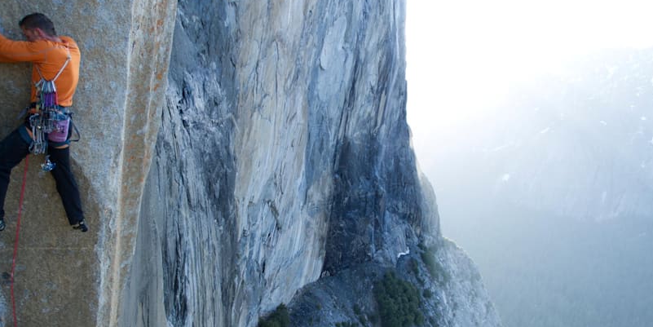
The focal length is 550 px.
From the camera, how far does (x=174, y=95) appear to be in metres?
11.2

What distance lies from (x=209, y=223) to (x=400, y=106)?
26.4 meters

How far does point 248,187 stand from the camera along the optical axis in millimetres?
17571

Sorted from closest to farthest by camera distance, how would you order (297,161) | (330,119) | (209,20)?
(209,20)
(297,161)
(330,119)

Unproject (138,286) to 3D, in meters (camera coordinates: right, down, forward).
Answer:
(-2.78, 1.82, 8.14)

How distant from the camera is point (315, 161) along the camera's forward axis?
2729 cm

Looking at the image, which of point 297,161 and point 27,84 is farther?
point 297,161

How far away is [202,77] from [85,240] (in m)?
7.84

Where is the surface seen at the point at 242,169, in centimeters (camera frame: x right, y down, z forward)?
(-254, 17, 1658)

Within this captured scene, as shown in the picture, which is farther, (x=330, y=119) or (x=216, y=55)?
(x=330, y=119)

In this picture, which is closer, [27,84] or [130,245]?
[27,84]

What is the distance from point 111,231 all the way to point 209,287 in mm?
7618

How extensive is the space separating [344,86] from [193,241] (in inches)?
715

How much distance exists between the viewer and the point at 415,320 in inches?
1345

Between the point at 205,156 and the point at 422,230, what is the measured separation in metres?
31.1

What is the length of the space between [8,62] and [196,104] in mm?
7435

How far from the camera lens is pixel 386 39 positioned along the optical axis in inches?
1247

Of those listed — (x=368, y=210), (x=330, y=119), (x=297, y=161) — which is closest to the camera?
(x=297, y=161)

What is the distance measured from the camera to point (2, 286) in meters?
5.41

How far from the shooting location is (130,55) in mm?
5855

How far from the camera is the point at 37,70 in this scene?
16.2ft

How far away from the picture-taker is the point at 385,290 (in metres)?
34.3

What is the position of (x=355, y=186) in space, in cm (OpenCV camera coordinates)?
(174, 135, 3313)
